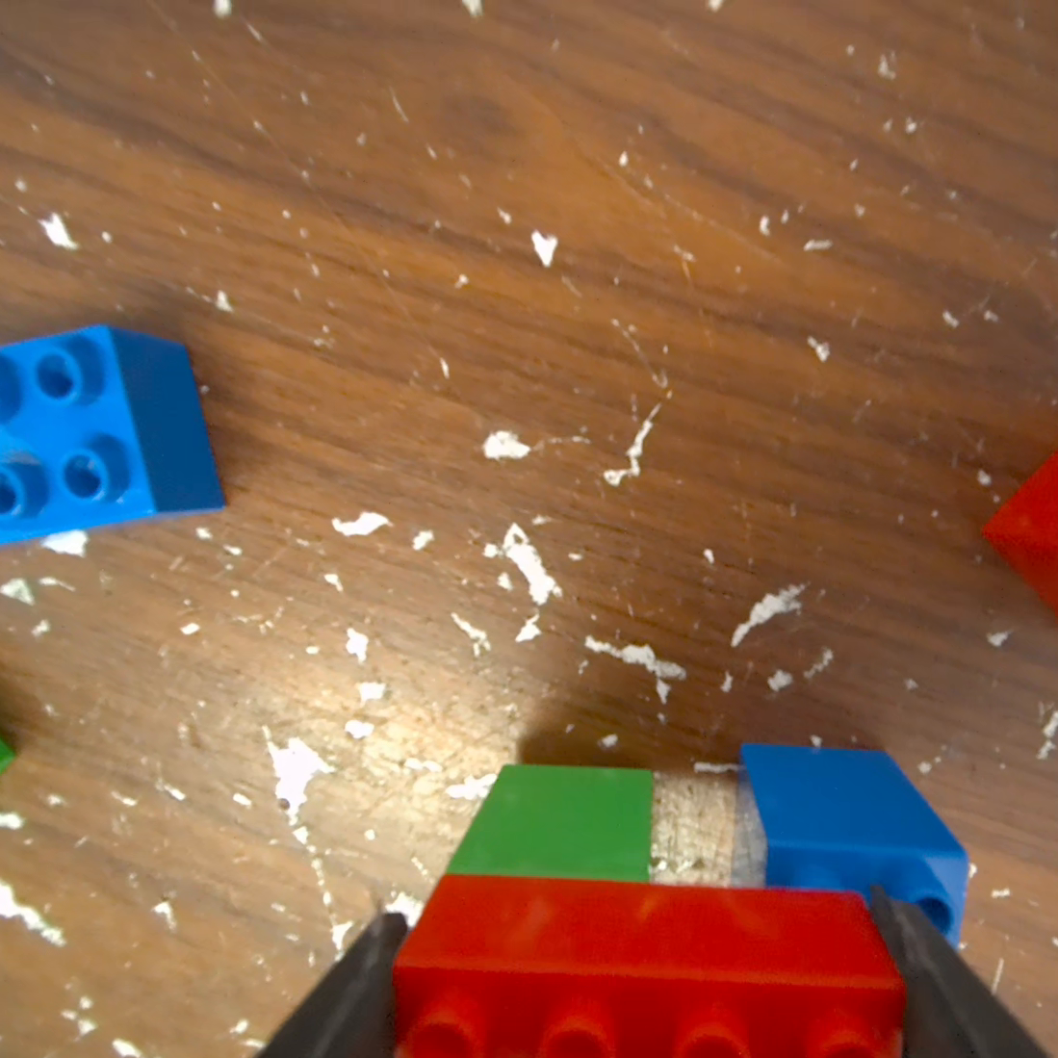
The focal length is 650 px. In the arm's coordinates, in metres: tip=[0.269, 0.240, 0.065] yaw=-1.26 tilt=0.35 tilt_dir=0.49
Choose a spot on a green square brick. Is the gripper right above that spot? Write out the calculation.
Green square brick: pixel (564, 820)
Where the gripper would land: (627, 952)
Error right in the picture ≈ -0.012 m
Error up in the picture ≈ 0.009 m
Picture right, in the arm's axes = (cos(yaw), sin(yaw)) = (cos(-1.26), sin(-1.26)) = (0.306, -0.952)
Picture up, in the arm's axes = (-sin(yaw), cos(yaw)) = (0.952, 0.306)
Move = error right × picture right + error up × picture up = -0.012 × (0.306, -0.952) + 0.009 × (0.952, 0.306) = (0.005, 0.014) m
Target = tip + move = (0.269, 0.240) + (0.005, 0.014) = (0.274, 0.254) m
Length of the move = √(0.005² + 0.014²) = 0.015 m
Lined up (within 0.02 m)? 0.015 < 0.02, so yes
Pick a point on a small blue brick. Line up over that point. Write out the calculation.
Small blue brick: pixel (18, 443)
Where the gripper would land: (627, 952)
Error right in the picture ≈ -0.112 m
Error up in the picture ≈ 0.071 m
Picture right, in the arm's axes = (cos(yaw), sin(yaw)) = (cos(-1.26), sin(-1.26)) = (0.306, -0.952)
Picture up, in the arm's axes = (-sin(yaw), cos(yaw)) = (0.952, 0.306)
Move = error right × picture right + error up × picture up = -0.112 × (0.306, -0.952) + 0.071 × (0.952, 0.306) = (0.033, 0.128) m
Target = tip + move = (0.269, 0.240) + (0.033, 0.128) = (0.302, 0.368) m
Length of the move = √(0.033² + 0.128²) = 0.132 m
Lined up before the move (within 0.02 m)? 0.132 ≥ 0.02, so no
